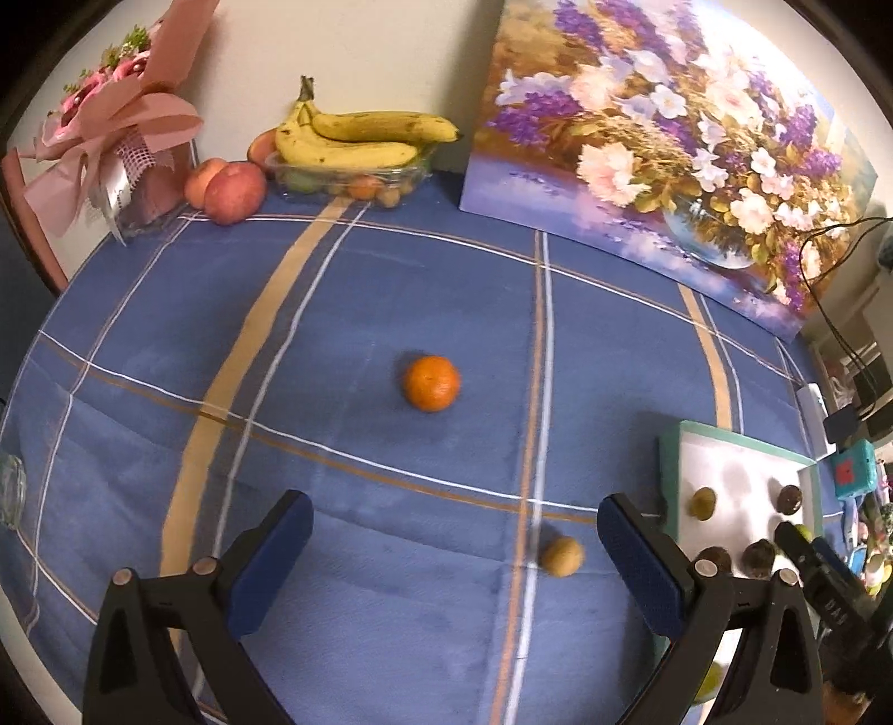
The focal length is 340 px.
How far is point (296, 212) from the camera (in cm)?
31.3
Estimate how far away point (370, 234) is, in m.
0.30
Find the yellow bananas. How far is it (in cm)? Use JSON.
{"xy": [356, 136], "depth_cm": 28.9}
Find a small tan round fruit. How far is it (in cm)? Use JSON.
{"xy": [561, 555], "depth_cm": 17.8}
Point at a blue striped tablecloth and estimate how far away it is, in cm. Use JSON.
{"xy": [363, 311], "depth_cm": 25.8}
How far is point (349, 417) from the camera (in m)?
0.22
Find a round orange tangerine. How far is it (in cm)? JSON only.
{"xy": [432, 382], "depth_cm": 21.3}
